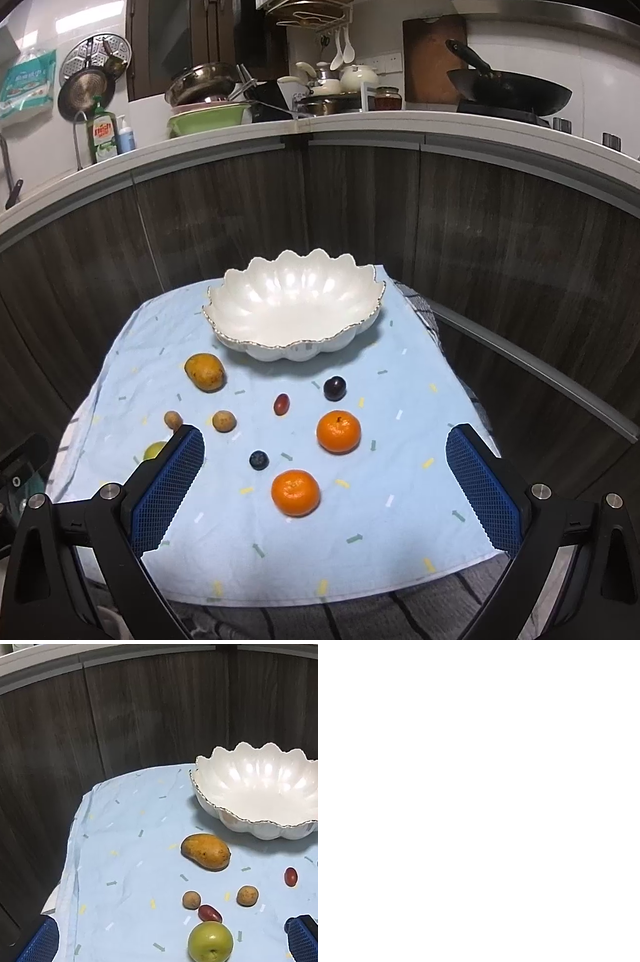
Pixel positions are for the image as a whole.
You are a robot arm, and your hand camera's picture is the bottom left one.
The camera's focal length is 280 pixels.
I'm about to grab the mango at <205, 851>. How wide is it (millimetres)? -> 49 mm
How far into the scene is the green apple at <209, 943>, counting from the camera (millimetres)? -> 259 mm
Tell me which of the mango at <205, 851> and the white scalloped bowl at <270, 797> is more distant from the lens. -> the white scalloped bowl
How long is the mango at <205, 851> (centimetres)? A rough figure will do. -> 7 cm
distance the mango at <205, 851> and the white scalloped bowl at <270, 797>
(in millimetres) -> 217 mm
